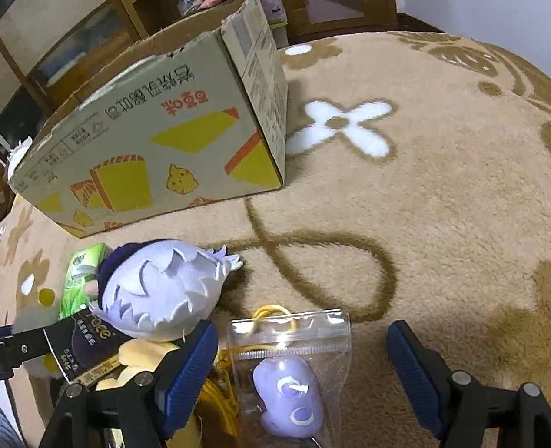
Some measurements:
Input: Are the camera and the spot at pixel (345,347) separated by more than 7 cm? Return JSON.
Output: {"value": true}
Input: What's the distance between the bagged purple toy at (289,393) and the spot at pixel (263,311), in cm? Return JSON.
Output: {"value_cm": 4.4}
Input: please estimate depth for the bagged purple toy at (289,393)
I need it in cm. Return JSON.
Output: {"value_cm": 9.7}
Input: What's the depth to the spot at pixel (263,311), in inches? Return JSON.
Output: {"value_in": 5.1}
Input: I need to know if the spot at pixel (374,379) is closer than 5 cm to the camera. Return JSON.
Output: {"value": false}
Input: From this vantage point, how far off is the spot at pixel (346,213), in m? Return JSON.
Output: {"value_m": 0.148}
